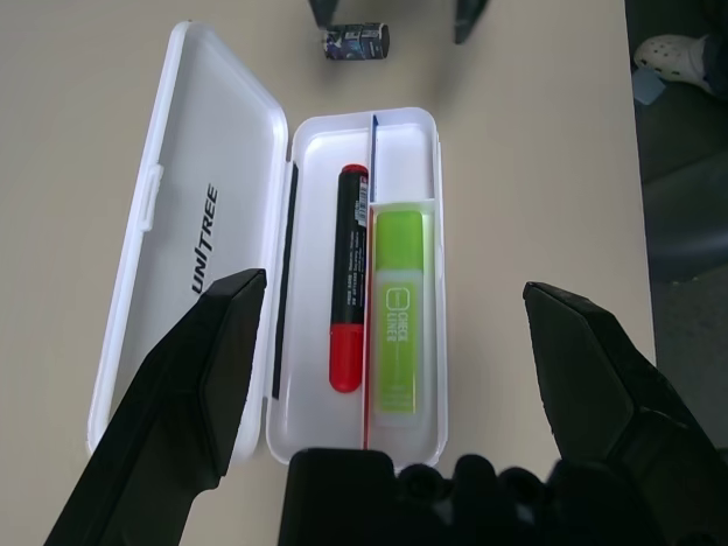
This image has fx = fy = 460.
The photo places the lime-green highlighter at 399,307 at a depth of 0.230 m.
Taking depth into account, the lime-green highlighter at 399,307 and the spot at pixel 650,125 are 1.061 m apart.
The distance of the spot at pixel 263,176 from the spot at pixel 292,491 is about 0.219 m.
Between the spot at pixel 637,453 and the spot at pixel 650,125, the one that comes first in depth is the spot at pixel 637,453.
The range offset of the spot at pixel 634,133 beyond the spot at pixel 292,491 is 0.188 m.
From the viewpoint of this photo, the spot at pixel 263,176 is 0.258 m away.
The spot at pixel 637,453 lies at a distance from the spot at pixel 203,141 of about 0.209 m.
